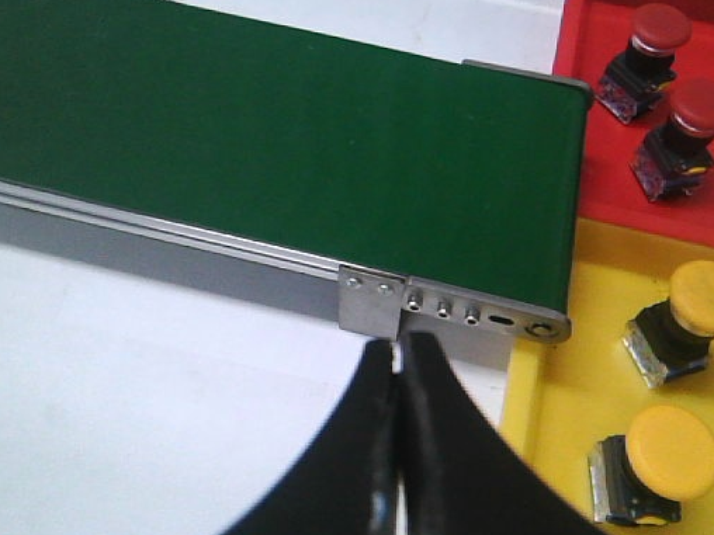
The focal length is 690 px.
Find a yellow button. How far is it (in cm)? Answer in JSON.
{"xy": [671, 445], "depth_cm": 28.3}
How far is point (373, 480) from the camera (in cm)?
7.3
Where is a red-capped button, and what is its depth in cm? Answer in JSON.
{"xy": [661, 27], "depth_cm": 42.7}
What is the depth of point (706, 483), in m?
0.275
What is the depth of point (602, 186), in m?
0.451
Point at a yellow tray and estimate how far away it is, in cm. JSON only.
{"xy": [576, 392], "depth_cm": 37.2}
